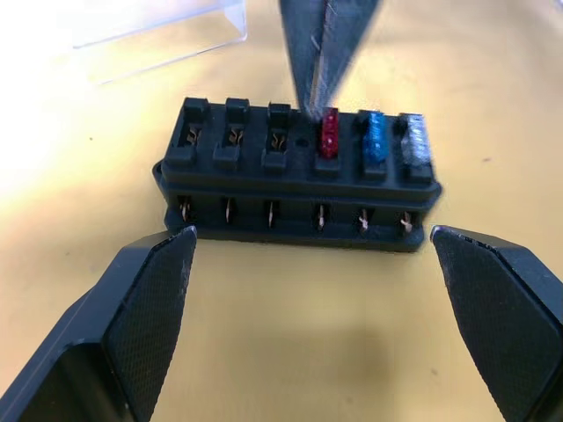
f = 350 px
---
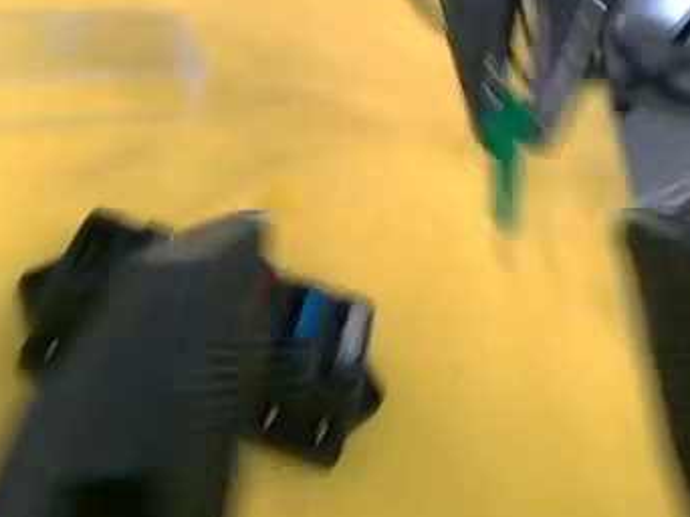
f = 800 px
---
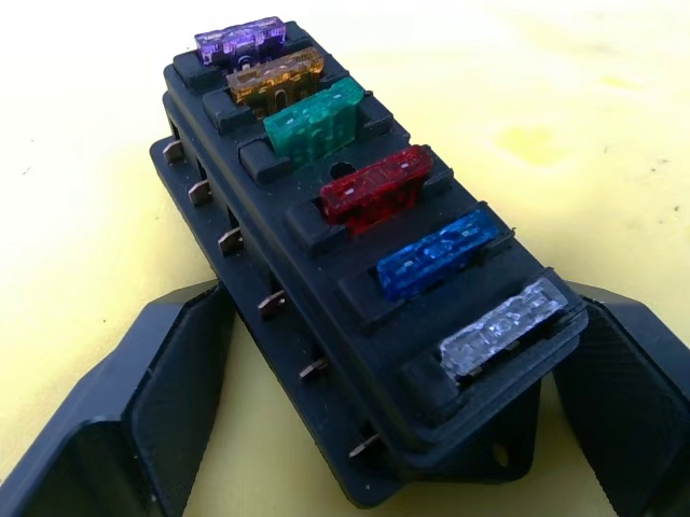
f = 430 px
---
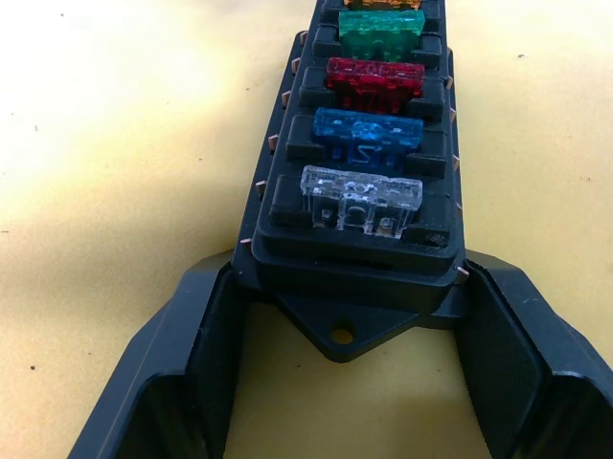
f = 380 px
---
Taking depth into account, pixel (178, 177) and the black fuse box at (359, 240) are 6 centimetres apart.
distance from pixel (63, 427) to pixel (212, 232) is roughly 5 centimetres
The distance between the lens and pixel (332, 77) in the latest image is 9 centimetres.
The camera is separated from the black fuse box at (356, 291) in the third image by 7 centimetres.
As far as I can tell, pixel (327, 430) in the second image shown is 22 centimetres from the camera.
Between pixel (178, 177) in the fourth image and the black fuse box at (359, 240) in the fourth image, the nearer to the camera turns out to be the black fuse box at (359, 240) in the fourth image.
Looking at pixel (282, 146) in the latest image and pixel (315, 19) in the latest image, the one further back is pixel (315, 19) in the latest image.
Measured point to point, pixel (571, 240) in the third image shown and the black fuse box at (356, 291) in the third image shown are 8 centimetres apart.
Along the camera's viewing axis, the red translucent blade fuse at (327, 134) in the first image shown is 12 centimetres out.
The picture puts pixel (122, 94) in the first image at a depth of 17 centimetres.
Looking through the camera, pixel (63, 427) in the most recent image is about 7 centimetres away.
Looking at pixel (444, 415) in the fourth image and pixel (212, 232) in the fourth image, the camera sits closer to pixel (444, 415) in the fourth image.
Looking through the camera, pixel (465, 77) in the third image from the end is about 12 centimetres away.
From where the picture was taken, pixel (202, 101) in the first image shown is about 13 centimetres away.
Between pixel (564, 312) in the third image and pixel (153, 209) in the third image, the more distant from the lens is pixel (153, 209) in the third image.
